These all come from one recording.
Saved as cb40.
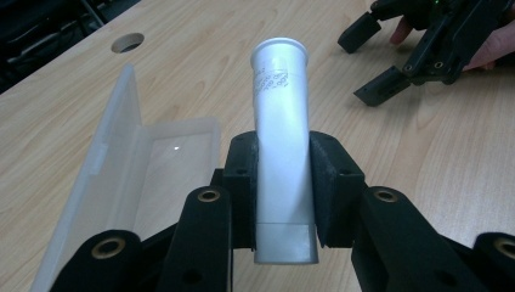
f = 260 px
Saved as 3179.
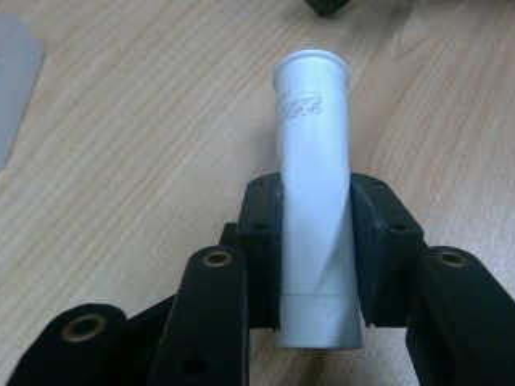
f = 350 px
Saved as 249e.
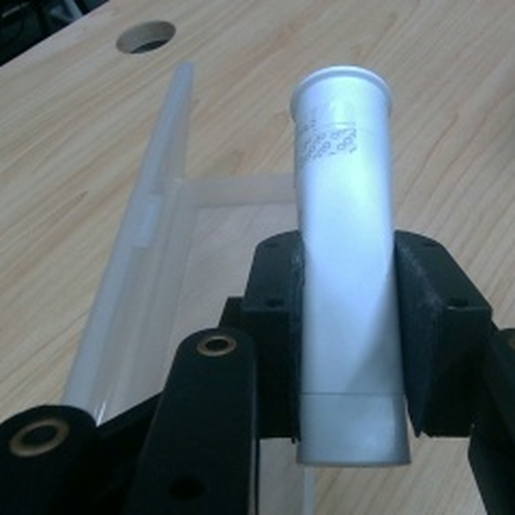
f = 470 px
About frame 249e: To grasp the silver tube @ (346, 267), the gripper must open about 1.9 centimetres.
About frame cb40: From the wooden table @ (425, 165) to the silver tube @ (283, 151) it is 16.2 centimetres.
